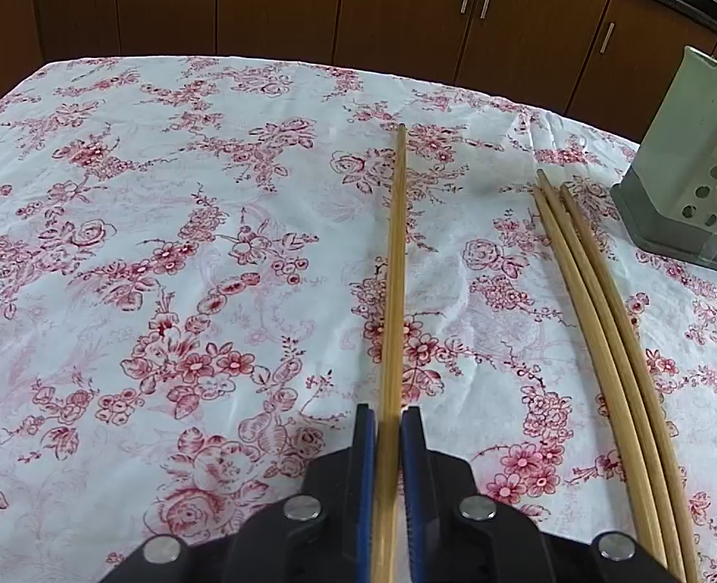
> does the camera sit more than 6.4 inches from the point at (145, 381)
no
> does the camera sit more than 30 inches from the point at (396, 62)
yes
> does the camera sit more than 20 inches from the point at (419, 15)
yes
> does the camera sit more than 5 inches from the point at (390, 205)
yes
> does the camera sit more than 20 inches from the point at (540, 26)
yes
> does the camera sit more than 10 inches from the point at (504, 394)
no
